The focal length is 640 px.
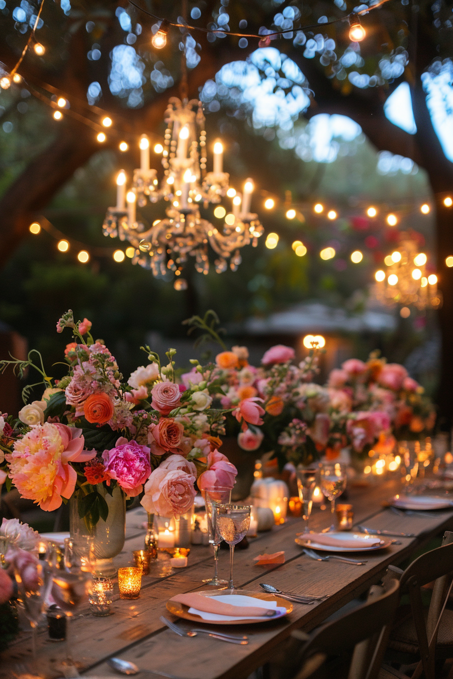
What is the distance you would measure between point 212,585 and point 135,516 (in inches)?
33.8

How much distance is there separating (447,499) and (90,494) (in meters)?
1.60

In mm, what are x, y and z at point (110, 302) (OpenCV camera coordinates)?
(-1256, -397, 6902)

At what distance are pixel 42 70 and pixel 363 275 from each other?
7897 mm

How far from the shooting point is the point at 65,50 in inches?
144

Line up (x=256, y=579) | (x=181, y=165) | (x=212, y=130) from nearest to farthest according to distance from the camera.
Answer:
1. (x=256, y=579)
2. (x=181, y=165)
3. (x=212, y=130)

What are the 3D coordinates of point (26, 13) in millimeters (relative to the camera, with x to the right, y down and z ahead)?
(-861, -1405, 2744)

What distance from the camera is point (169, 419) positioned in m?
1.55

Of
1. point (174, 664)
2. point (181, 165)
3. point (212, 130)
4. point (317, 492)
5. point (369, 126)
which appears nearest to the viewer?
point (174, 664)

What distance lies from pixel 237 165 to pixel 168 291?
1.61 m

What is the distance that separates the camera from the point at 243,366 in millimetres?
2391

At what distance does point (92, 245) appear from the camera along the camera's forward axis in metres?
6.89

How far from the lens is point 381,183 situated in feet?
35.5

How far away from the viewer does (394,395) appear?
123 inches

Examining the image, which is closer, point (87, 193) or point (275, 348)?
point (275, 348)

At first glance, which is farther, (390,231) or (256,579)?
(390,231)

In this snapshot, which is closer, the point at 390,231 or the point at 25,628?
the point at 25,628

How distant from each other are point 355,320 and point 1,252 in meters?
5.03

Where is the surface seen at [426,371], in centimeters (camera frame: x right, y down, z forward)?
(200, 32, 638)

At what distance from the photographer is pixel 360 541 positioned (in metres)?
1.84

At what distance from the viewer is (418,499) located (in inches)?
97.5

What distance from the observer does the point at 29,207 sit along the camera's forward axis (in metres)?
4.13

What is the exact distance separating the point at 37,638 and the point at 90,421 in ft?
1.44
